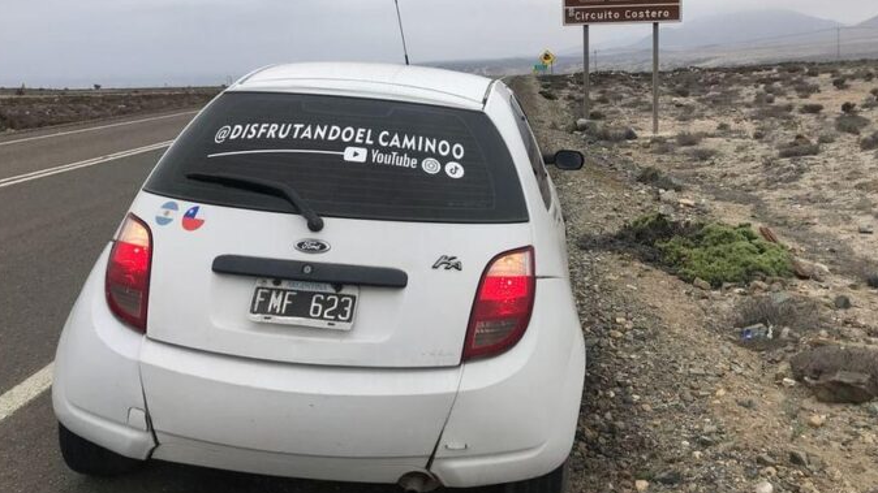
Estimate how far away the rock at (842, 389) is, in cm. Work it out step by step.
Edges: (809, 385), (874, 388)
Real span ≈ 34.6 cm
Span in pixels = √((874 - 809)² + (388 - 385)²) = 65 px
Focal length ≈ 760 px
Distance = focal length × real span / span in pixels = 760 × 34.6 / 65 = 404.6 cm
